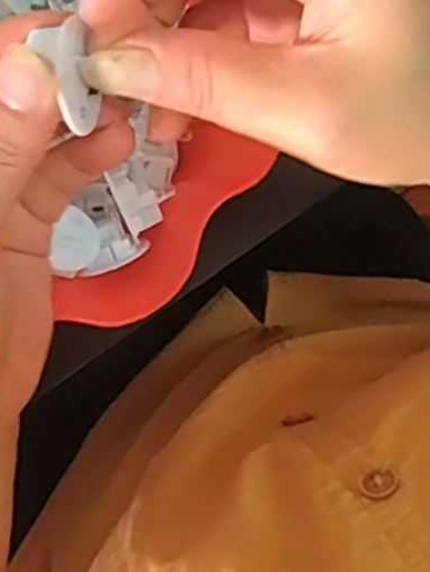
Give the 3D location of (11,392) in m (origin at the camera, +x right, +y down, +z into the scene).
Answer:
(-0.064, 0.033, 0.251)

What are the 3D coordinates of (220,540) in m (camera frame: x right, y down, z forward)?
(0.001, 0.080, 0.266)

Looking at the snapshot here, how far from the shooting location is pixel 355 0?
0.624 feet

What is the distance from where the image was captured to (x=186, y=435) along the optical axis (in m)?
0.34

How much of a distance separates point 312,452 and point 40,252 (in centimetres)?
12.2

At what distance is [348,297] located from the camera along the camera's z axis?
463mm

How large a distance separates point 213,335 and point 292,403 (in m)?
0.11

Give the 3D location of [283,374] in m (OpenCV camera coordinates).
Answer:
(0.031, 0.039, 0.371)

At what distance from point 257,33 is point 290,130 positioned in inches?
2.07

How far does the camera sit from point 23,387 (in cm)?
25.8

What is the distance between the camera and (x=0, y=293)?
22.7cm

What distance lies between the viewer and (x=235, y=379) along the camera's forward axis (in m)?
0.37

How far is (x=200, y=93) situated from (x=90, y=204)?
0.14 m

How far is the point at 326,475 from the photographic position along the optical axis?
284 millimetres

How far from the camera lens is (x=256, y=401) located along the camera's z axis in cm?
35.9

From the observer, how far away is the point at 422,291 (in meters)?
0.47
